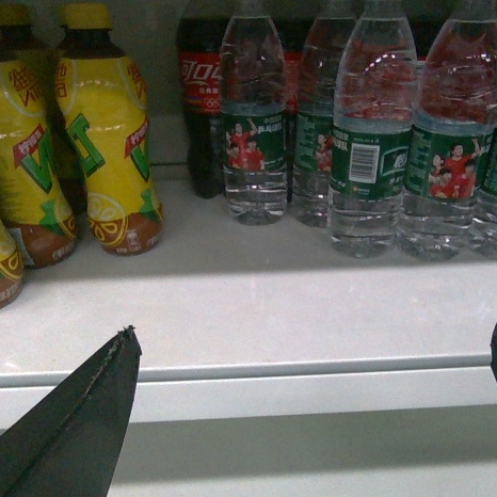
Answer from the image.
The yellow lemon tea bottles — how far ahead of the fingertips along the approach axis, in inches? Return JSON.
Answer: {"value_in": 10.2}
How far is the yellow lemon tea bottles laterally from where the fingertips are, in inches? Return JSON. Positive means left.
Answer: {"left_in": 5.5}
